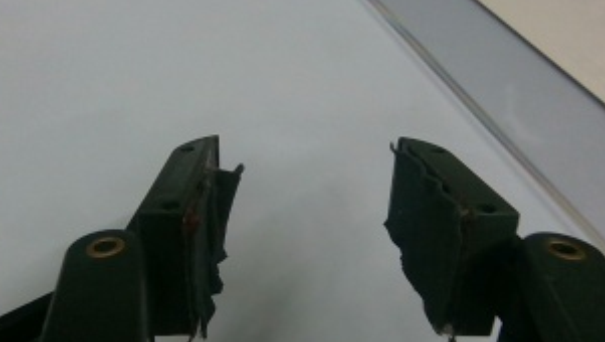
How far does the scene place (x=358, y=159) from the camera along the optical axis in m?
0.17

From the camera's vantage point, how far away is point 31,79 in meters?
0.17

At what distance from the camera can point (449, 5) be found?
241 mm

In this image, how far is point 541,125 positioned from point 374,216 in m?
0.10

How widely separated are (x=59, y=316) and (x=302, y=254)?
3.88 inches

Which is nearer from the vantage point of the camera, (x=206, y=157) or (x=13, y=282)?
(x=206, y=157)

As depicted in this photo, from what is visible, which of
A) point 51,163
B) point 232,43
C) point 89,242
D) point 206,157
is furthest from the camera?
point 232,43

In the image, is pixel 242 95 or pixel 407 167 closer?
pixel 407 167

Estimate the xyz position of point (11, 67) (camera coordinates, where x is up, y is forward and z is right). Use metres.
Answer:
(0.043, 0.170, -0.121)

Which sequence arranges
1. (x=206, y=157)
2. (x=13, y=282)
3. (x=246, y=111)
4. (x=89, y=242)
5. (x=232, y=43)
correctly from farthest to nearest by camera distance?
(x=232, y=43)
(x=246, y=111)
(x=13, y=282)
(x=206, y=157)
(x=89, y=242)

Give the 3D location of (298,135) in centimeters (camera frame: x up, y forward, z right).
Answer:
(1.4, 17.5, -0.2)

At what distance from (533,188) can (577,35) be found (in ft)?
0.38

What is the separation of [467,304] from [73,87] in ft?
0.53

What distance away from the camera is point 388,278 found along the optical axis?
0.487 ft

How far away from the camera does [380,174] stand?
17.2 cm

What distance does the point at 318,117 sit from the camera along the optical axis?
182 mm

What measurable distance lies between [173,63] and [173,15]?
3.3 cm

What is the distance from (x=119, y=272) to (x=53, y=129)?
121mm

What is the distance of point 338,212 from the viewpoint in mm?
159

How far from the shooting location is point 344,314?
13.9 centimetres

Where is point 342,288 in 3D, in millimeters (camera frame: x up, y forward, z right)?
(-38, 144, 13)

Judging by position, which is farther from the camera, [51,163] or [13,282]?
[51,163]

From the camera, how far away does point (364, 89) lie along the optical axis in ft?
0.64
